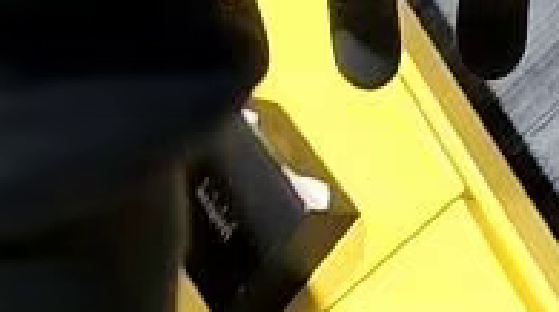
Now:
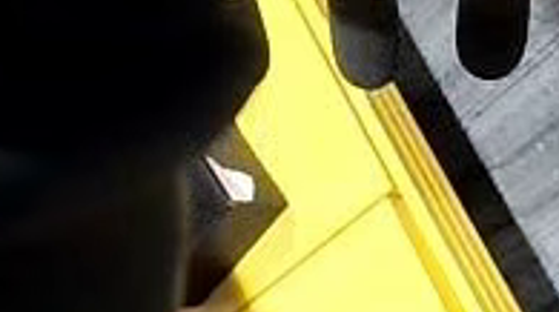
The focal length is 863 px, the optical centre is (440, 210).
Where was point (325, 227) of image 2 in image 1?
[398, 232]
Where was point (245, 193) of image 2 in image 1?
[319, 201]
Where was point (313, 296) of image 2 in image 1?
[389, 301]
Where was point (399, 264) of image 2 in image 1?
[475, 266]
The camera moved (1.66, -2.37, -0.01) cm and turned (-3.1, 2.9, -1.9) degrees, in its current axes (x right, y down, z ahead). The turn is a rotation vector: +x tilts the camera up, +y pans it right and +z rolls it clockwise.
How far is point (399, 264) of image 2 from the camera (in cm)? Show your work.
Same point in image 1: (475, 266)
Lens distortion: small
Corrected for the turn = (475, 266) rotated by (3.1, -2.9, 1.9) degrees = (430, 220)
Parallax in y = 220 - 264 = -44 px
Pixels from centre = 220 - 210 = 10 px
Depth = (focal length · move down - pixels from centre · move ahead) / parallax = (863 · (-2.37) - 10 · (-0.01)) / (-44) = (-2045.31 - (-0.1)) / (-44) = -2045.21 / (-44) = 46.5 cm
